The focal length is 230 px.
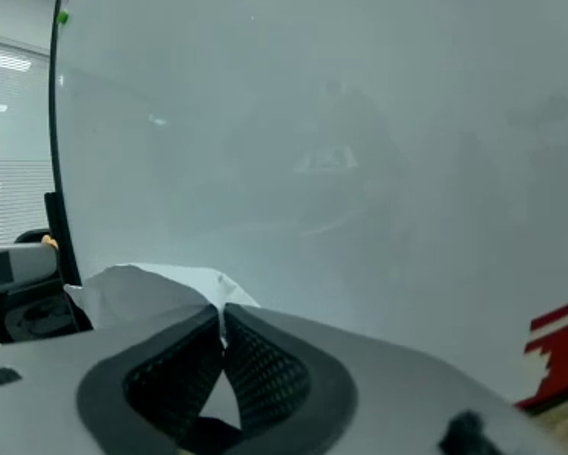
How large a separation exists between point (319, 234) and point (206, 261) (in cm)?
9.1

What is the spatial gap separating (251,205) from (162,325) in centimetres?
10.4

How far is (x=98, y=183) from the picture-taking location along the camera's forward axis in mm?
201

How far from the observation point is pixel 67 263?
0.24 metres

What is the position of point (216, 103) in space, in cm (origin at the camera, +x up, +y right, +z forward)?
(9.5, -4.9, 15.3)

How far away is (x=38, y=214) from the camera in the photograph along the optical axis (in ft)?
2.88

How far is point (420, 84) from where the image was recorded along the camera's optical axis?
0.12 m

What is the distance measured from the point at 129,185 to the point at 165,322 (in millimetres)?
171

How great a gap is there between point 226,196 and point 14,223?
1513 millimetres

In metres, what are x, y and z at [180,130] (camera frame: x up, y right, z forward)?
(0.079, -0.082, 0.164)

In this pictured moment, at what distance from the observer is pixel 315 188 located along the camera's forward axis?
153 mm

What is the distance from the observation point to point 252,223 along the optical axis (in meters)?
0.17

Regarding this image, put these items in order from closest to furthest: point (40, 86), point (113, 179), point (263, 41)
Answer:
point (263, 41)
point (113, 179)
point (40, 86)

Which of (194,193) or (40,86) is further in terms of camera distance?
(40,86)

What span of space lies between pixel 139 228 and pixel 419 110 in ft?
0.81

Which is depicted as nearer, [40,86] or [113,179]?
[113,179]

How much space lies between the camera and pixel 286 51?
0.14 meters

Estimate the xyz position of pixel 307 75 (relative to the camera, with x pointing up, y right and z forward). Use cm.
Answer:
(10.0, 2.0, 13.7)

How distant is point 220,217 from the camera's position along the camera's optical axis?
0.557 feet

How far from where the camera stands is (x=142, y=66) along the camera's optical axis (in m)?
0.16

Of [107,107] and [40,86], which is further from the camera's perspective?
[40,86]

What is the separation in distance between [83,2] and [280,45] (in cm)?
36.4

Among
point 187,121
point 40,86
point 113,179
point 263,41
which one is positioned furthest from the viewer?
point 40,86
